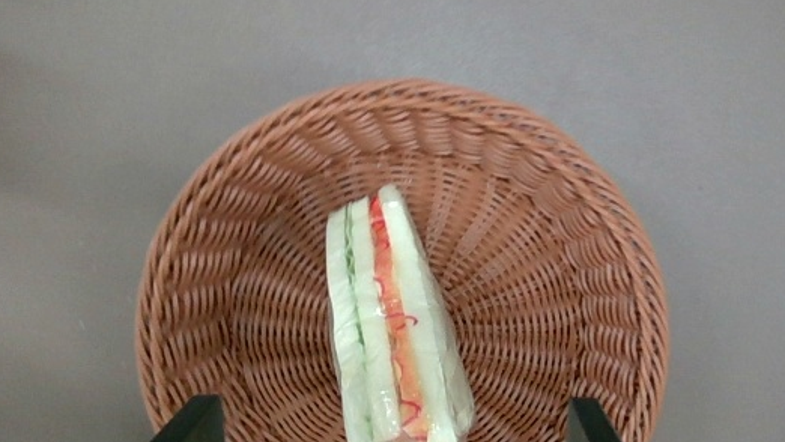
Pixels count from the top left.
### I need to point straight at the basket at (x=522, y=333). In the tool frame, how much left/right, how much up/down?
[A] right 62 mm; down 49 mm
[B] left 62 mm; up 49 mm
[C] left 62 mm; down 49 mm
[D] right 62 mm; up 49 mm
[A]

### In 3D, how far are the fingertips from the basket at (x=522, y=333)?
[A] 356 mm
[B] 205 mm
[B]

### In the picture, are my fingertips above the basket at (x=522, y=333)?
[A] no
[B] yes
[A]

